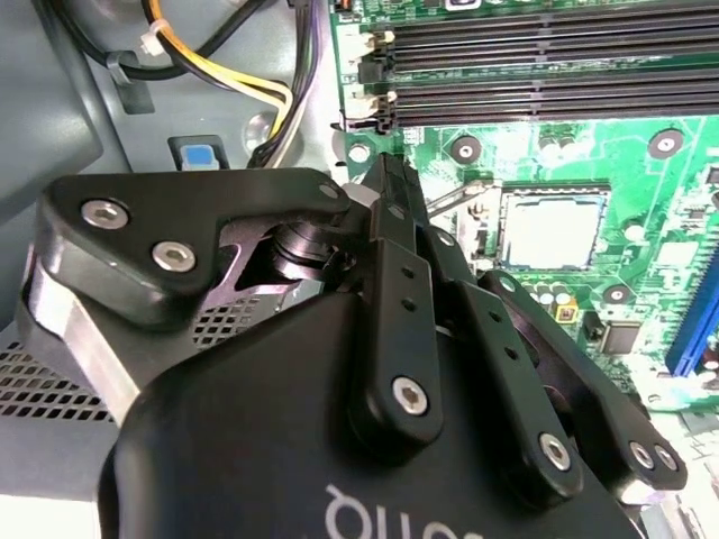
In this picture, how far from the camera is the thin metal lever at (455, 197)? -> About 0.192 m
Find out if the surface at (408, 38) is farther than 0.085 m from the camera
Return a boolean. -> True
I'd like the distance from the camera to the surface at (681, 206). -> About 0.182 m
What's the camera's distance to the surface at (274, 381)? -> About 0.068 m
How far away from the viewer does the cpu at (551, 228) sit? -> About 0.189 m
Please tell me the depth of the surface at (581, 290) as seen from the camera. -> About 0.214 m
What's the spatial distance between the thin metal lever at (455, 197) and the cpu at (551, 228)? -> About 0.043 m
